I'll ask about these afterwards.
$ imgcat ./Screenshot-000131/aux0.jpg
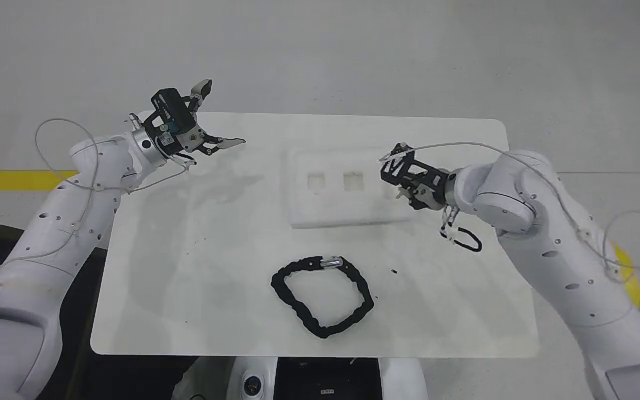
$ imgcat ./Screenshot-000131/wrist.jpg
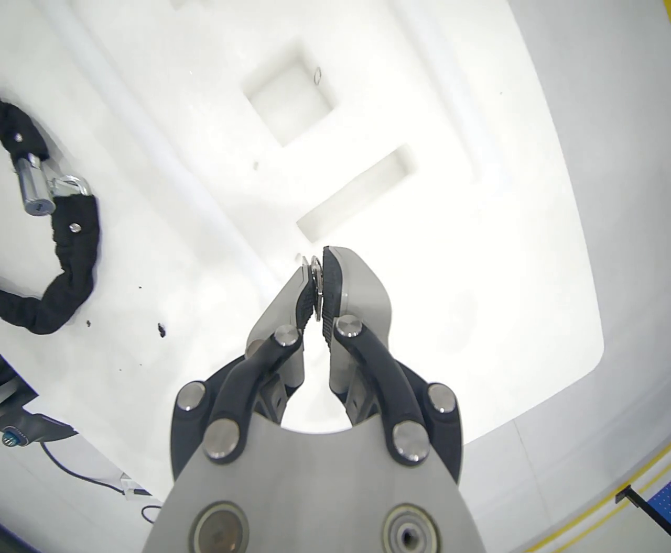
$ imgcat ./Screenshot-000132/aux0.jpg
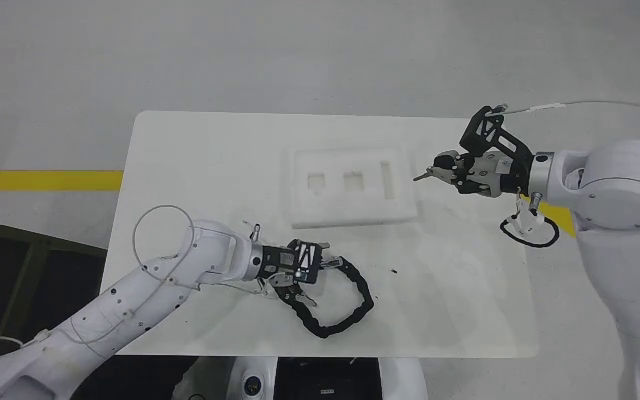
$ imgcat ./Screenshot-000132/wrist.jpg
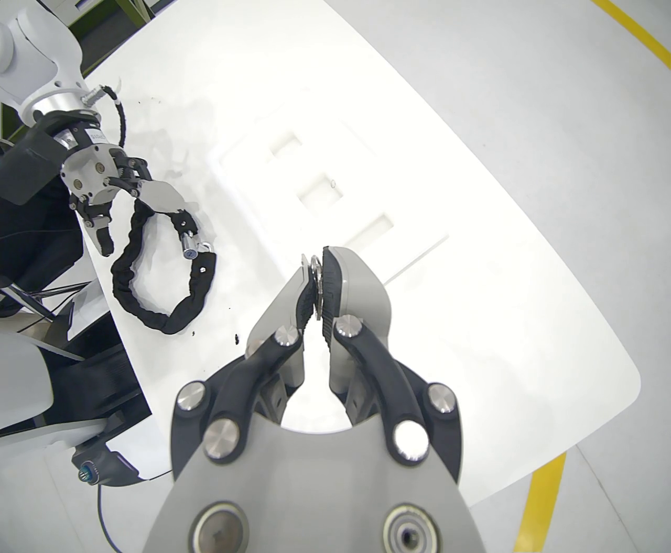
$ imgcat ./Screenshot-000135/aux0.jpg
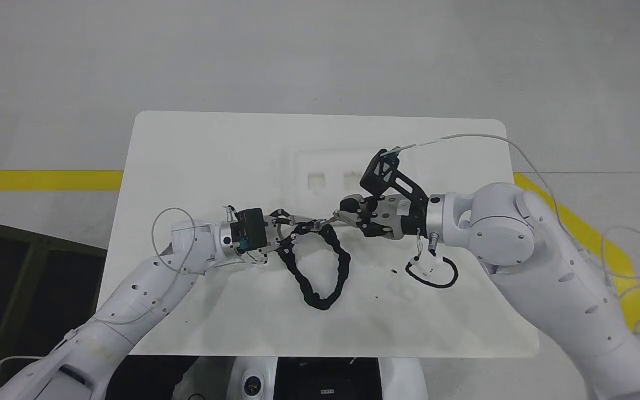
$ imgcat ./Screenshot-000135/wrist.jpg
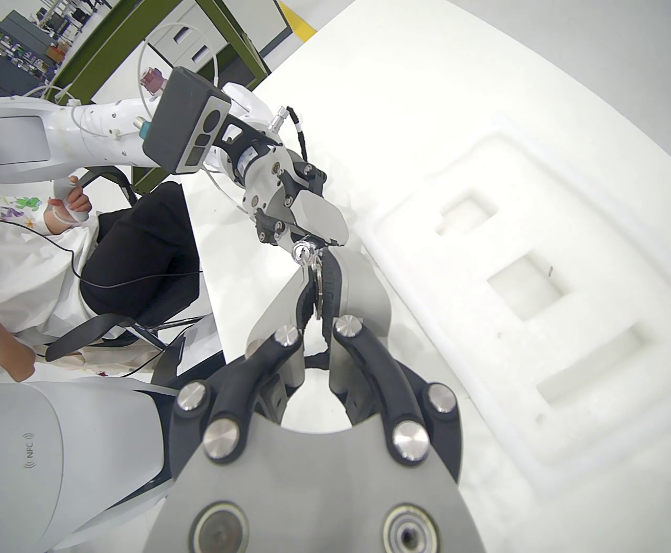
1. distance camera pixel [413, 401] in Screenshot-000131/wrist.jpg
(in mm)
65 mm from the camera.
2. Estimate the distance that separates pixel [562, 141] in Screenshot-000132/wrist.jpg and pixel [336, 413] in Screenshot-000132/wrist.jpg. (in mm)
That's roughly 1232 mm.
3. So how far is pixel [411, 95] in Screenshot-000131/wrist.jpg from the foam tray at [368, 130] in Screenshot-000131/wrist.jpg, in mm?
About 41 mm apart.
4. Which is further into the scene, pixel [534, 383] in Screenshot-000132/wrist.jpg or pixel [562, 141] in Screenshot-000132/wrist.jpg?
Pixel [562, 141] in Screenshot-000132/wrist.jpg lies farther out.
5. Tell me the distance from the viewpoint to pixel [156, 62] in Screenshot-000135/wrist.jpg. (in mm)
The camera is 1460 mm from pixel [156, 62] in Screenshot-000135/wrist.jpg.
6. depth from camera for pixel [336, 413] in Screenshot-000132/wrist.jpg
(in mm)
That's 324 mm.
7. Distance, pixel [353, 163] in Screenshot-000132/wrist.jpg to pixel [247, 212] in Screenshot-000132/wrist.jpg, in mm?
158 mm
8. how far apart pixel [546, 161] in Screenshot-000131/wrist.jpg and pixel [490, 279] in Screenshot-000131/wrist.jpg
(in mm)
It comes to 123 mm.
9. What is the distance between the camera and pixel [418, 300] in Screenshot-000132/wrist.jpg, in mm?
It's about 319 mm away.
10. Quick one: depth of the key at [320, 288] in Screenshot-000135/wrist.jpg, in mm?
119 mm from the camera.
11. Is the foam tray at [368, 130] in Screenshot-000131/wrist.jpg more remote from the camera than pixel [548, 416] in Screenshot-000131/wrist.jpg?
No.
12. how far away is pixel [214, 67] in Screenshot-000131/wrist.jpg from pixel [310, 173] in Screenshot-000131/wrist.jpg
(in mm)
~94 mm
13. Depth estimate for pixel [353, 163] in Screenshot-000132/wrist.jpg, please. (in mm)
Estimated at 332 mm.
